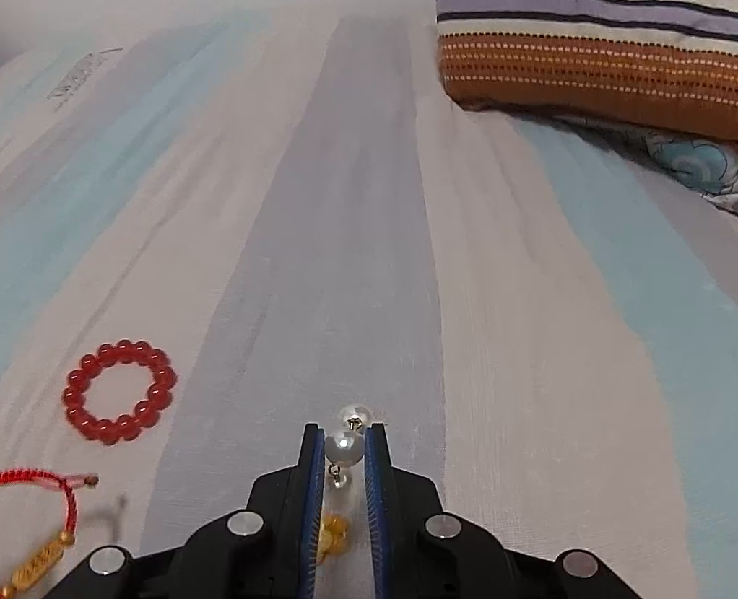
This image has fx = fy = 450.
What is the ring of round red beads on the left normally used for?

It is normally worn around the wrist as jewelry.

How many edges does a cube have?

Twelve edges

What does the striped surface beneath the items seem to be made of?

Woven fabric

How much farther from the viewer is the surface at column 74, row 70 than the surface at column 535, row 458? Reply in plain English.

How much farther the surface at column 74, row 70 is than the surface at column 535, row 458 from the camera: 49.5 cm.

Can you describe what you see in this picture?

A black gripper holds a piece of pearl jewelry above a pastel striped cloth, with a red beaded bracelet and a red cord with a gold piece to the left and a patterned fabric item at the upper right.

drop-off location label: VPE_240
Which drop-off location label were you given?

The drop-off location label is VPE_240.

